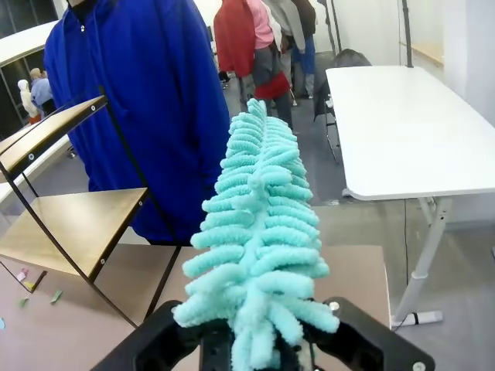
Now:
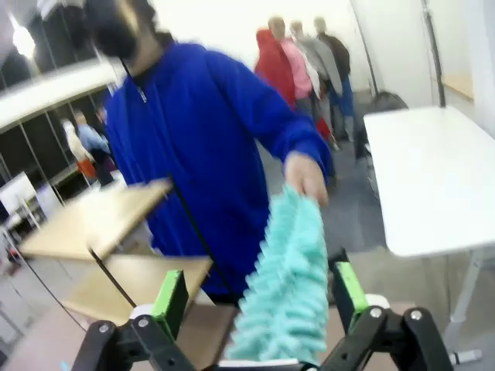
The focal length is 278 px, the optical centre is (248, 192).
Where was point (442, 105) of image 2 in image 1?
[410, 66]
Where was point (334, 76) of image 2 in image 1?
[297, 33]
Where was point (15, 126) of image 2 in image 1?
out of view
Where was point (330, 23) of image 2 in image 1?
out of view
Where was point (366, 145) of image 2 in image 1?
[326, 101]
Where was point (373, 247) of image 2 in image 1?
[328, 202]
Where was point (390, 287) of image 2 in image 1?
[347, 241]
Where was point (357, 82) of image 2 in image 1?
[321, 42]
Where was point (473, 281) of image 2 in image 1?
[438, 236]
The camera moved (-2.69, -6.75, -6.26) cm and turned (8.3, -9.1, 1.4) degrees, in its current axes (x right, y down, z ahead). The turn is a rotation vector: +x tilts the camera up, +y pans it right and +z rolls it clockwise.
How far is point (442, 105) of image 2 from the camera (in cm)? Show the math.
Same point in image 1: (410, 66)
Lens distortion: too large to triangulate
Estimated depth ≈ 126.5 cm
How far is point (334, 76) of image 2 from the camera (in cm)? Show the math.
Same point in image 1: (297, 33)
Lens distortion: too large to triangulate
Estimated depth ≈ 288.0 cm
